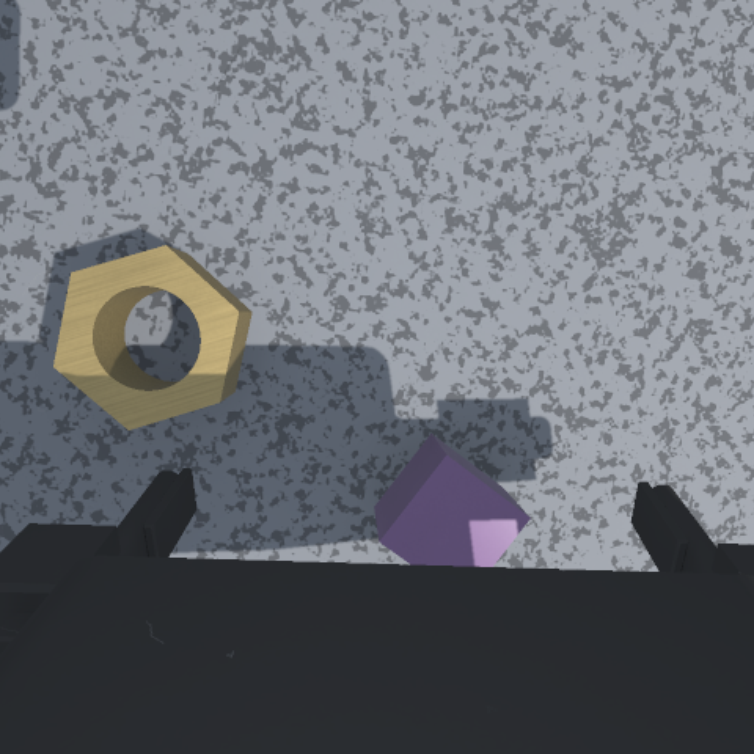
<question>In the image, to point at the point at x=300, y=553, up or down for the end effector?</question>
<answer>down</answer>
<question>Are the jaws nearer the nut or the block?</question>
<answer>block</answer>
<question>How much farther forward along the gripper's pointing direction is the point at x=527, y=311 than the fingertips in mm? Digits only.</question>
<answer>42</answer>
<question>Sideways and up-down adjustment to point the claw at the point at x=527, y=311 in mm? Digits only. Count left and down as positive.</question>
<answer>(-32, -33)</answer>
